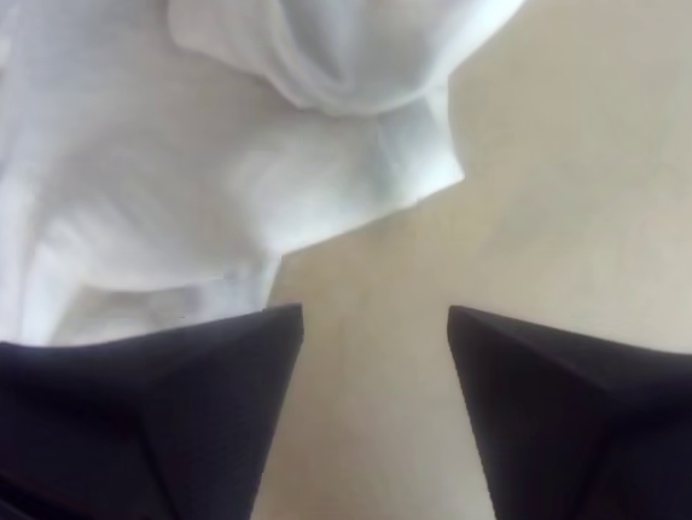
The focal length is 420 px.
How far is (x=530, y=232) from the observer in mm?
134

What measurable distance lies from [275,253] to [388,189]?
0.045 metres

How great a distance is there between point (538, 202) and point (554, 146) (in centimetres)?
2.2

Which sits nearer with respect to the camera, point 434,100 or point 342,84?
point 342,84

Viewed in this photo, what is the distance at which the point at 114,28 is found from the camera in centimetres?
15.8

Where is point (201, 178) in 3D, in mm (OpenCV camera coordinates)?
(-48, -25, 128)

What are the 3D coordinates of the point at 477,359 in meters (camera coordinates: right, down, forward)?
(0.029, 0.023, 0.088)

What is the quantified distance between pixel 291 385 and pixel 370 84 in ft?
0.348

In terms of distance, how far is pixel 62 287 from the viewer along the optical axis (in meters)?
0.132

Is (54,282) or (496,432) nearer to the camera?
(496,432)

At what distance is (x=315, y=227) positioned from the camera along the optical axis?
0.144 m

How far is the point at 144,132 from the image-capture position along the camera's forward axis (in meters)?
0.151

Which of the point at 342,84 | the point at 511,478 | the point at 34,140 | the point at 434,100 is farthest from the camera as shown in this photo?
the point at 34,140

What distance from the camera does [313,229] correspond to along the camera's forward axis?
0.144m

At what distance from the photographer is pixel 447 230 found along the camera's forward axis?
0.139 meters

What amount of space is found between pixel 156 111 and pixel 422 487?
17.9 centimetres

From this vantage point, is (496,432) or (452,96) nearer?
(496,432)

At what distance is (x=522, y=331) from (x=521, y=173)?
82 mm

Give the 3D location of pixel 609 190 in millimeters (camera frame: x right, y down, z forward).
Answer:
(96, -23, 129)

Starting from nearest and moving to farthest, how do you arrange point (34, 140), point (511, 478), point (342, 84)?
1. point (511, 478)
2. point (342, 84)
3. point (34, 140)

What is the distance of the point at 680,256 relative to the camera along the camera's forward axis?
0.122m

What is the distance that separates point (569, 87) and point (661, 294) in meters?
0.088

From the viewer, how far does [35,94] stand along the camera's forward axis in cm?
17.4
